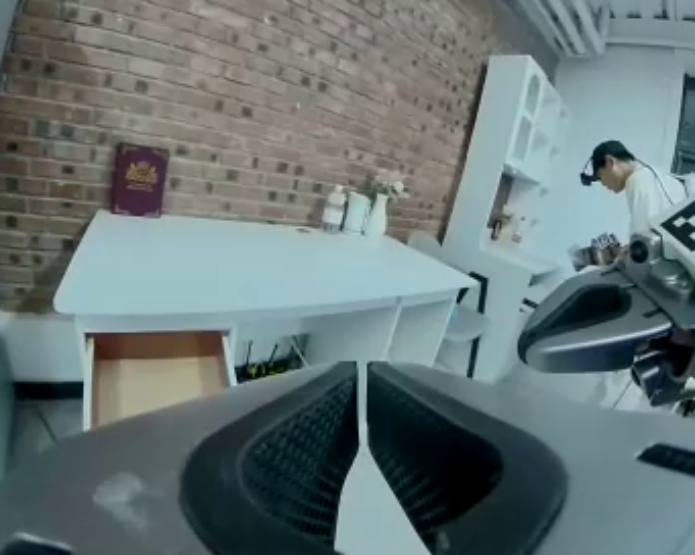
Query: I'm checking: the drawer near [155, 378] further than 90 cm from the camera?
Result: No.
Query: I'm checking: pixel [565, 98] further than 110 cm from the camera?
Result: Yes.
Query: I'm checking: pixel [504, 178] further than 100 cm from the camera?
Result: Yes.
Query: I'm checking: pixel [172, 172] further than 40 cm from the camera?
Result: Yes.
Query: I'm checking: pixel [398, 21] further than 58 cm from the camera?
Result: Yes.
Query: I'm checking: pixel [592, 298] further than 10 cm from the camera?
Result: Yes.
